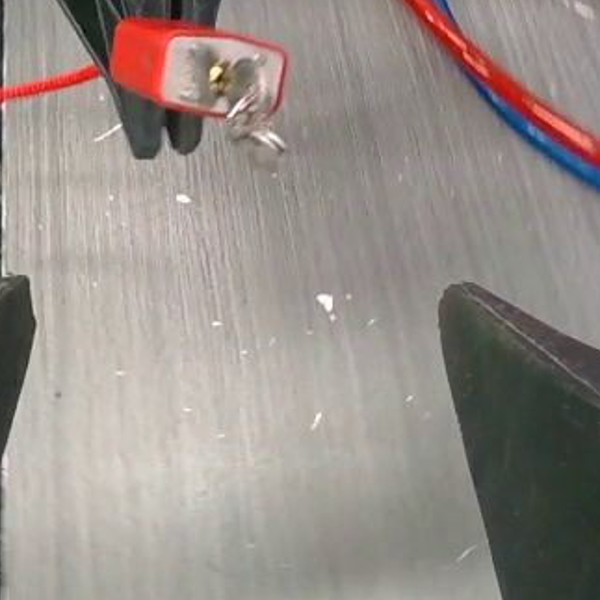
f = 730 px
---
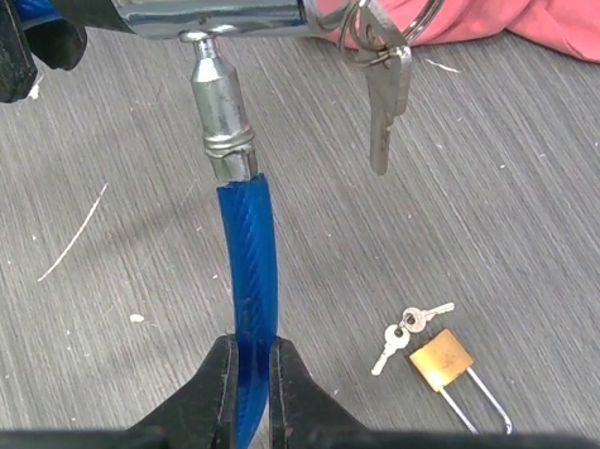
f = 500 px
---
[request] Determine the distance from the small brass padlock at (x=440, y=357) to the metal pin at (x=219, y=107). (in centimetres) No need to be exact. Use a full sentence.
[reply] The metal pin at (x=219, y=107) lies at a distance from the small brass padlock at (x=440, y=357) of about 23 cm.
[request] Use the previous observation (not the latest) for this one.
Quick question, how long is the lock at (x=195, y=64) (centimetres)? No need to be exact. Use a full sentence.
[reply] At its longest, the lock at (x=195, y=64) measures roughly 4 cm.
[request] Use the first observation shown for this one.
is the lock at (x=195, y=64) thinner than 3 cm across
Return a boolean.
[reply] True
